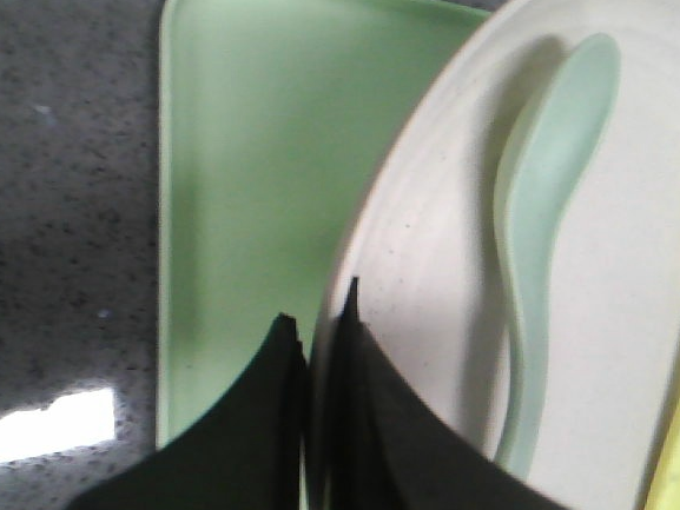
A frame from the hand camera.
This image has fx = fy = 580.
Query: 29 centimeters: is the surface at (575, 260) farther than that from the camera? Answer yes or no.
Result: no
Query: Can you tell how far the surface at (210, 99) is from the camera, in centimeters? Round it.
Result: 22 centimeters
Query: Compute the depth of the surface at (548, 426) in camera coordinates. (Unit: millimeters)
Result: 196 millimeters
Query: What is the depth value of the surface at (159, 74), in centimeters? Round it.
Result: 21 centimeters
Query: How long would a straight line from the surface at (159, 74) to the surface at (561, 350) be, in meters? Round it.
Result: 0.17 meters
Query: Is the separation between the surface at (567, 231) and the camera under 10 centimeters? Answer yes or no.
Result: no
